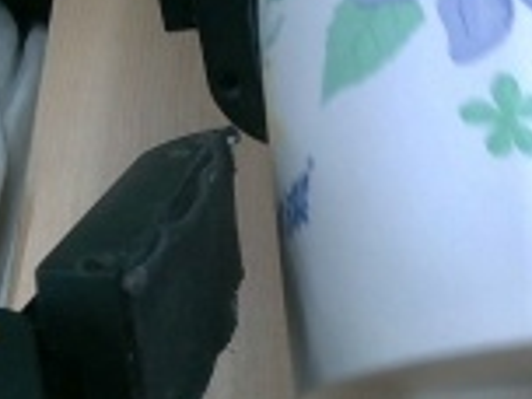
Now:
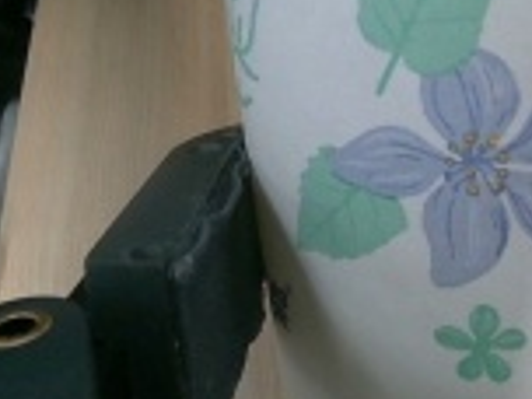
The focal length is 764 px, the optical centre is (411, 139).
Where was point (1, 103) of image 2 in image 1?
[24, 28]
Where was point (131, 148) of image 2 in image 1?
[167, 96]
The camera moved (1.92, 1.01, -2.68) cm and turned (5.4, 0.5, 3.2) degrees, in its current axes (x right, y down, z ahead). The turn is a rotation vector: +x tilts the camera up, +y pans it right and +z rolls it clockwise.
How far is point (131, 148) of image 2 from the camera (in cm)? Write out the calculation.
Match in image 1: (167, 96)
Lens distortion: small
Without the rotation = (167, 96) rotated by (-5.4, -0.5, -3.2) degrees = (160, 182)
Shift in y = 182 - 148 = 34 px
Pixels from centre = 182 - 139 = 43 px
Depth = (focal length * move down - pixels from centre * move ahead) / shift = (764 * 1.01 - 43 * (-2.68)) / 34 = (771.64 - (-115.24)) / 34 = 886.88 / 34 = 26.1 cm
